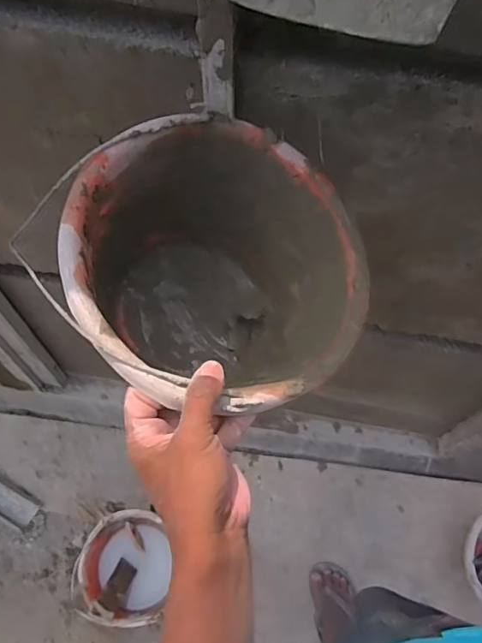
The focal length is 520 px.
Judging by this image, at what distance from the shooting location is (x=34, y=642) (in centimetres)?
118.4

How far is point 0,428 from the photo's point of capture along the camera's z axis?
1.339m

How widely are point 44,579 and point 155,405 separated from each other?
3.786ft

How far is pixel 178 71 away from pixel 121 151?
121 mm

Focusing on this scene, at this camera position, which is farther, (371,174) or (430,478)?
(430,478)

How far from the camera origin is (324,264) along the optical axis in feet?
1.569

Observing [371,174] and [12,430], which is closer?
[371,174]

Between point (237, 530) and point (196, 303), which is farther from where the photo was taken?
point (196, 303)

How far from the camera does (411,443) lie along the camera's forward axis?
118.3cm

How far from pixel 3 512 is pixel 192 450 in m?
1.205

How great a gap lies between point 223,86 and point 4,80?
0.227 metres

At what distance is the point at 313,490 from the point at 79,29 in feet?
3.656

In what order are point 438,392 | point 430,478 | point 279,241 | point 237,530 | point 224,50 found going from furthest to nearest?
point 430,478 → point 438,392 → point 279,241 → point 224,50 → point 237,530

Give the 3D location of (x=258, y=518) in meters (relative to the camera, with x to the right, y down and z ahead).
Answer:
(0.046, 0.504, 1.287)

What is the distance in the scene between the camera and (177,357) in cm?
53.1

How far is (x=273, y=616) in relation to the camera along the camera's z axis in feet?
4.023

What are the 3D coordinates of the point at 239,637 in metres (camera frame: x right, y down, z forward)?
(-0.001, 0.202, 0.318)

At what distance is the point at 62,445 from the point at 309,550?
2.257 feet

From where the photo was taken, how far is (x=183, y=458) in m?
0.318

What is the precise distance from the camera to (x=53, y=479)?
4.368 ft

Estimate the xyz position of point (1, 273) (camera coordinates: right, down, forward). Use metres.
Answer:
(-0.395, -0.077, 0.870)

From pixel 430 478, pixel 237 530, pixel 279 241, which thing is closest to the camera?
pixel 237 530

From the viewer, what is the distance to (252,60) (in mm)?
464
